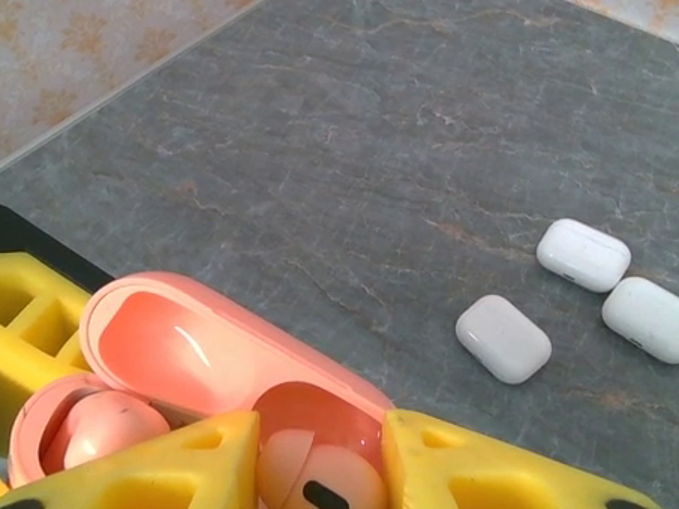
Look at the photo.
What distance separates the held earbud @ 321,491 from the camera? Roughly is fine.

9 centimetres

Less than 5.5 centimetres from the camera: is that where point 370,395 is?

no

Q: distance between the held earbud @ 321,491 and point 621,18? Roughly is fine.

65 centimetres

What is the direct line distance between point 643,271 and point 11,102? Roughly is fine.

64 centimetres

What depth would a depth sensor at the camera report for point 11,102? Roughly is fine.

63 centimetres

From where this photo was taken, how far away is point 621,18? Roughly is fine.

60 centimetres

